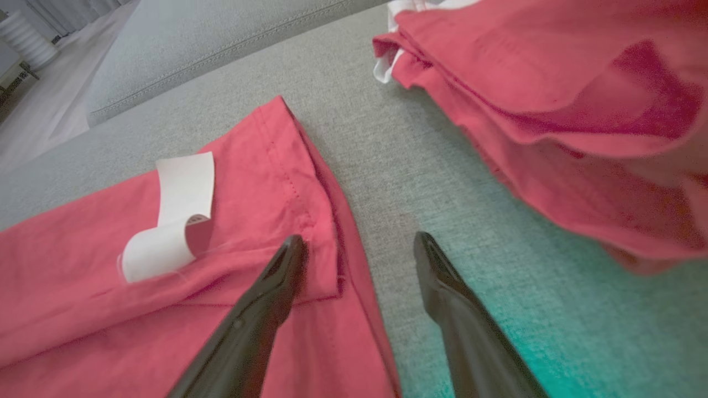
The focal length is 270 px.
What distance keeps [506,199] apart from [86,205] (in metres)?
0.204

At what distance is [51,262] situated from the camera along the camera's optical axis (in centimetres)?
13.2

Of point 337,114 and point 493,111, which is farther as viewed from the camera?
point 337,114

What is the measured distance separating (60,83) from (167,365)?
2.669 m

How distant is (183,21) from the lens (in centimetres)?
39.2

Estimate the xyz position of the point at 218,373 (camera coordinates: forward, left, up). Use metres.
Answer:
(0.067, 0.034, -0.038)

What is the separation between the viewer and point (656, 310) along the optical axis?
75 mm

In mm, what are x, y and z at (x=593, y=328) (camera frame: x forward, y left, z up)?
(76, -69, -31)

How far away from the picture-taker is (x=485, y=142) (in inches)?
3.12

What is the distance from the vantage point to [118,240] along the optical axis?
0.131 m

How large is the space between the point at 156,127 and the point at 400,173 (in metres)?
0.190

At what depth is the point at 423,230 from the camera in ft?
0.335

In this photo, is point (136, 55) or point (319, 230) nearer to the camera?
point (319, 230)

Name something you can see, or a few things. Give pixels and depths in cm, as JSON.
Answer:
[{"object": "white label", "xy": [171, 220], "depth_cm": 12.4}]

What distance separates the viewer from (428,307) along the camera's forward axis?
0.083 meters

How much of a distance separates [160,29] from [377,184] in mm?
503

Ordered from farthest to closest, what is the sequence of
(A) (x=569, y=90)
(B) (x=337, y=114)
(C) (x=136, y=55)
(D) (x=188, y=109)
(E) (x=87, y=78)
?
(E) (x=87, y=78) > (C) (x=136, y=55) > (D) (x=188, y=109) > (B) (x=337, y=114) > (A) (x=569, y=90)

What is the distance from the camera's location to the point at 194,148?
165mm
